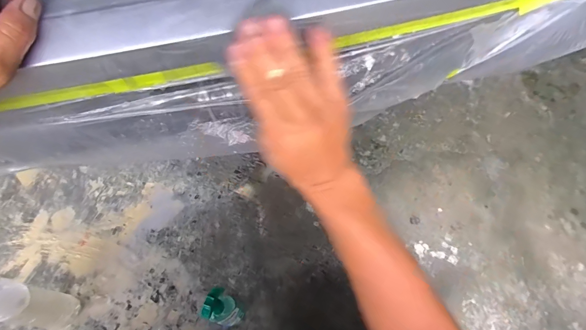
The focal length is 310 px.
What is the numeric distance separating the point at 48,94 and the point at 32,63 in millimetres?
38

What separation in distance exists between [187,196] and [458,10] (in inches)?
29.72

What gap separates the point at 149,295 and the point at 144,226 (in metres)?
0.18

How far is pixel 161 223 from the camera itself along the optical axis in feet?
2.69

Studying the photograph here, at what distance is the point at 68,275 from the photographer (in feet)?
2.49

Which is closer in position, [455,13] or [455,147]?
[455,13]

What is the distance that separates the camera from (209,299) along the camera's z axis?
515 mm

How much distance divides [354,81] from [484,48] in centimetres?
14.5

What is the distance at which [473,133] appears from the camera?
967 mm

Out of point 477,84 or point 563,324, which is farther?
point 477,84

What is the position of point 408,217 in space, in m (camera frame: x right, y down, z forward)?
(0.303, 0.139, 0.837)

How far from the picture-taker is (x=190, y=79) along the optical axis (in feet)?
0.97

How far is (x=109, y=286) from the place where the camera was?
0.74 meters

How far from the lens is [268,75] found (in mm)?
262

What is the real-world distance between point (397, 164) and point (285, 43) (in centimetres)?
72.0

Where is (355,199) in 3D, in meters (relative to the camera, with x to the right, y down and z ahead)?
(0.062, 0.036, 0.317)

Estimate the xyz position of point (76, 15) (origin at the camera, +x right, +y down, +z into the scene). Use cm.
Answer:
(-17.2, -11.8, 24.1)

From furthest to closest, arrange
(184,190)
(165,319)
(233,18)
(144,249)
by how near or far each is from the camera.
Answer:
(184,190) → (144,249) → (165,319) → (233,18)

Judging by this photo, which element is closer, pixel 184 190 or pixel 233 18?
pixel 233 18

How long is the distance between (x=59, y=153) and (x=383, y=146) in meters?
0.80

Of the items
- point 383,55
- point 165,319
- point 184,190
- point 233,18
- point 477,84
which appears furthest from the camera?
point 477,84

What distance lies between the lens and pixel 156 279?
0.75m

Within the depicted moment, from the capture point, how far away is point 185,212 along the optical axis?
2.726ft
